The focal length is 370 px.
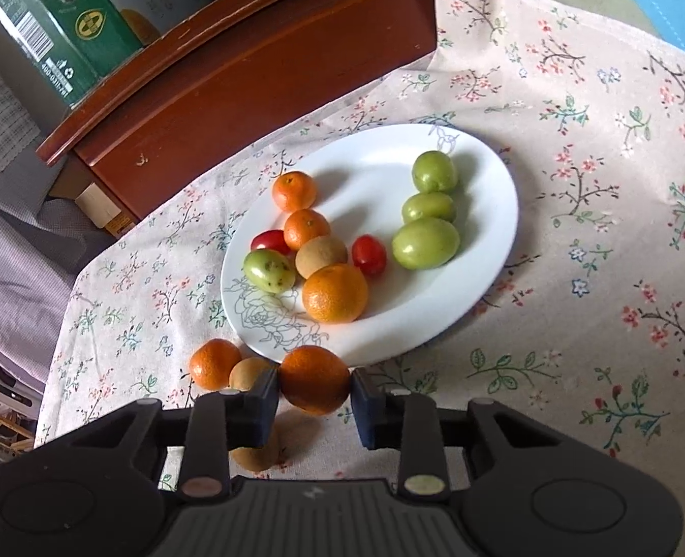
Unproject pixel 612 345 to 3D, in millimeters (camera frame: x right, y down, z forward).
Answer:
(126, 30, 141)

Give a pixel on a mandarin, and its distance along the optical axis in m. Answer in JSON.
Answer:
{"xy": [314, 378], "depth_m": 0.131}

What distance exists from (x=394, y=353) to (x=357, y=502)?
0.406 feet

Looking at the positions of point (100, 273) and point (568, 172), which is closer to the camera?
point (568, 172)

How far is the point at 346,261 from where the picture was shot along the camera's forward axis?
221 millimetres

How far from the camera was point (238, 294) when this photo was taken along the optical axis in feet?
0.814

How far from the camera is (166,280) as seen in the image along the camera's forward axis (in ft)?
1.071

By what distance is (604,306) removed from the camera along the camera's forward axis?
6.01 inches

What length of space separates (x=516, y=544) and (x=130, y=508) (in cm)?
5.9

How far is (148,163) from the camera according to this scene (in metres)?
0.368

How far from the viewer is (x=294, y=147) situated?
1.128ft

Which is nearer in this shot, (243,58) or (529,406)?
(529,406)

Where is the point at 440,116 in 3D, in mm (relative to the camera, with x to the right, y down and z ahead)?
(82, -133, 285)

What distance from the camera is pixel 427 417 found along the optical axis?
0.084 metres

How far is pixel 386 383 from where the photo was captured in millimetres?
180

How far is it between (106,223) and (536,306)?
24.10 inches

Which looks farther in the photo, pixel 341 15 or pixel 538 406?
pixel 341 15

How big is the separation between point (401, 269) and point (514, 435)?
0.474 feet
